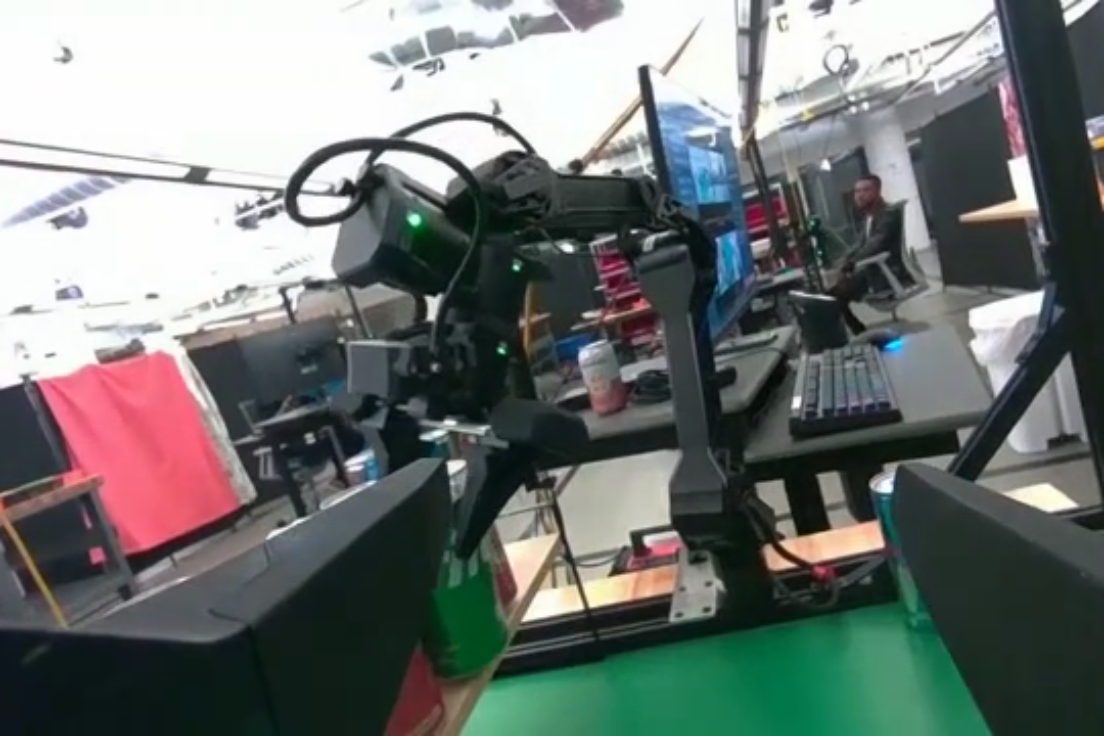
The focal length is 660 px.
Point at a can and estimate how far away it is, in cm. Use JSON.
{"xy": [600, 369], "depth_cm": 115.8}
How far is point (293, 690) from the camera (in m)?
0.06
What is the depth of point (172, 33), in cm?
327.2
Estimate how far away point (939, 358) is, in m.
1.17
